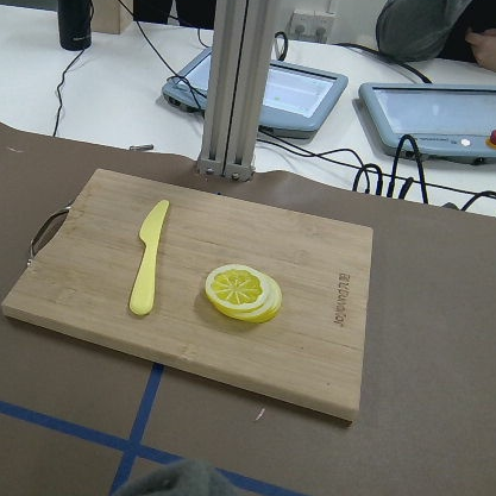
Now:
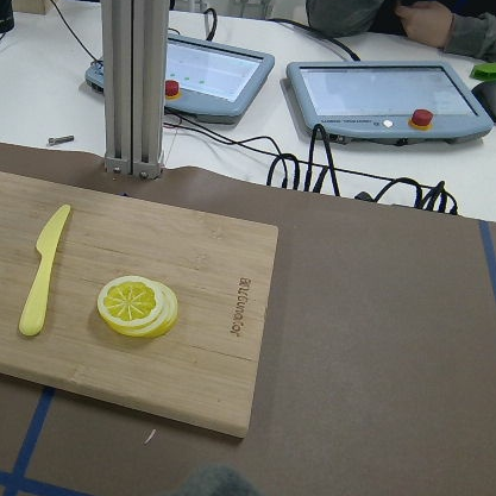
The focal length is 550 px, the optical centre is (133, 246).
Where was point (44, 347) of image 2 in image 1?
[154, 326]
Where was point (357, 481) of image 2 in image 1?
[469, 467]
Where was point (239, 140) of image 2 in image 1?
[319, 153]
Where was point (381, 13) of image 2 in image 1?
[451, 39]
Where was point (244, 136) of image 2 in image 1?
[323, 148]
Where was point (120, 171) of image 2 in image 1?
[213, 173]
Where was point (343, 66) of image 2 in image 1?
[417, 87]
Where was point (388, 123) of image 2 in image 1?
[465, 142]
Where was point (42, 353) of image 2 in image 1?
[152, 332]
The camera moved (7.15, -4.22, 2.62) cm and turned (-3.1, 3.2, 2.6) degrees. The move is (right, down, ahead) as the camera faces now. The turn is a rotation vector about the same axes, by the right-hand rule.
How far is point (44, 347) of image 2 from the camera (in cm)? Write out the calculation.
In image 1: (154, 326)
Lens distortion: small
With the camera's turn undone = (154, 326) rotated by (3.1, -3.2, -2.6) degrees = (126, 295)
Parallax in x = 126 - 44 = 82 px
Pixels from centre = 126 - 133 = -7 px
Depth = (focal length × move right - pixels from centre × move ahead) / parallax = (550 × 7.15 - (-7) × 2.62) / 82 = (3932.5 - (-18.34)) / 82 = 3950.84 / 82 = 48.2 cm
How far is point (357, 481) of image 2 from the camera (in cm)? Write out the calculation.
In image 1: (469, 467)
Lens distortion: small
With the camera's turn undone = (469, 467) rotated by (3.1, -3.2, -2.6) degrees = (431, 413)
Parallax in x = 431 - 357 = 74 px
Pixels from centre = 431 - 133 = 298 px
Depth = (focal length × move right - pixels from centre × move ahead) / parallax = (550 × 7.15 - 298 × 2.62) / 74 = (3932.5 - 780.76) / 74 = 3151.74 / 74 = 42.6 cm
